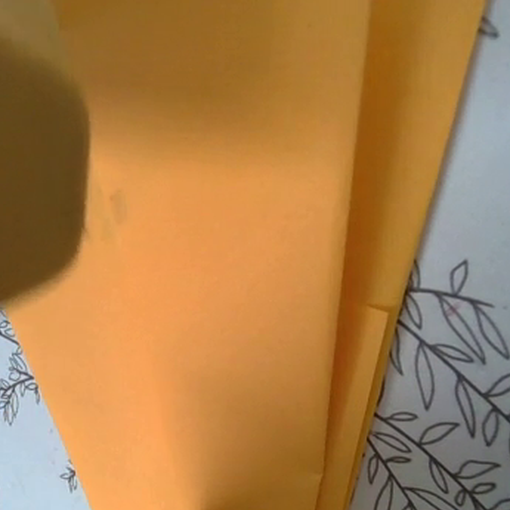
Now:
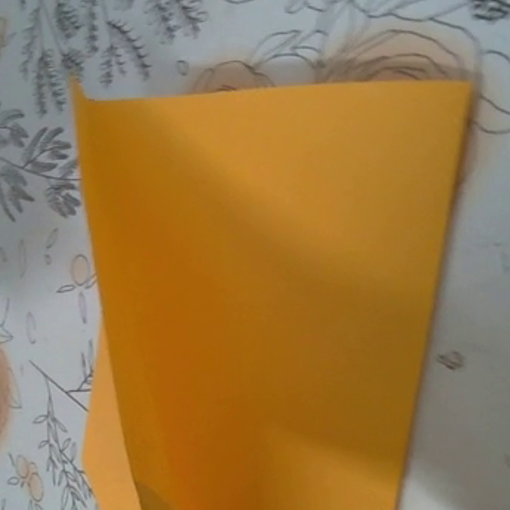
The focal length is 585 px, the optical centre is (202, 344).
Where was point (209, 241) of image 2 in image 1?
out of view
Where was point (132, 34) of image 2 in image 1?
out of view
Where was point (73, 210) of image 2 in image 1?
out of view
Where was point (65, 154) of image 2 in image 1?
out of view
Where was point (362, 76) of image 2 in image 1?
out of view
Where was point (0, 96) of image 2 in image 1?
out of view
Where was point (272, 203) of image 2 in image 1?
out of view
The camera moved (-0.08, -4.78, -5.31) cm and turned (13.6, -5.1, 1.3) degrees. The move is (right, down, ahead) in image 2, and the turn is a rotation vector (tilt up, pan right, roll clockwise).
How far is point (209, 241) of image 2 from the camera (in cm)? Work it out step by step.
Match in image 1: out of view, so can't triangulate
Depth ≈ 13.2 cm
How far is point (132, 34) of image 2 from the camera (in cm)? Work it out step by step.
Match in image 1: out of view, so can't triangulate
Depth ≈ 15.9 cm
